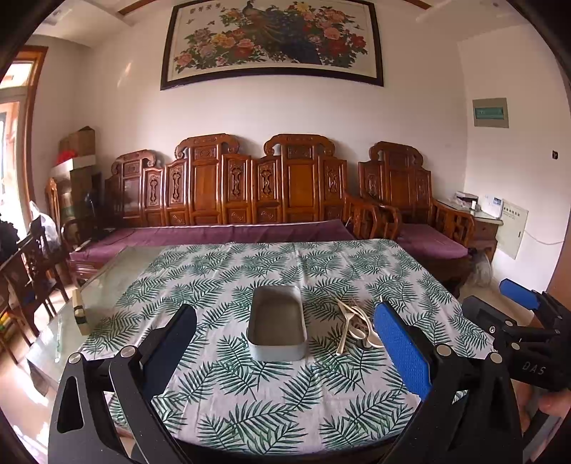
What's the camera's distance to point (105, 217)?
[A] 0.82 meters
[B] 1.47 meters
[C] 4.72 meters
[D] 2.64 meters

[B] 1.47 meters

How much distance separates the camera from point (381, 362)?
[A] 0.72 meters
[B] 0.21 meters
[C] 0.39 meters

[C] 0.39 meters

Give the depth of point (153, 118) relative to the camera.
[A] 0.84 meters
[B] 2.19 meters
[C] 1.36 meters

[C] 1.36 meters

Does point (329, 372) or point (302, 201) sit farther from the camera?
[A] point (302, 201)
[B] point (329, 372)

[A] point (302, 201)

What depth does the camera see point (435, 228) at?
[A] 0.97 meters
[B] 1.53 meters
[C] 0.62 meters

[B] 1.53 meters

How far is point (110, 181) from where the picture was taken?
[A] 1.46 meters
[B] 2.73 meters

[A] 1.46 meters

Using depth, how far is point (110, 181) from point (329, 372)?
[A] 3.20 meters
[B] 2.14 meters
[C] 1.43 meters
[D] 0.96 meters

[B] 2.14 meters

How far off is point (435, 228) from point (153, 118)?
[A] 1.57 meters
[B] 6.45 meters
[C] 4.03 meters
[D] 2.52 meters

[D] 2.52 meters

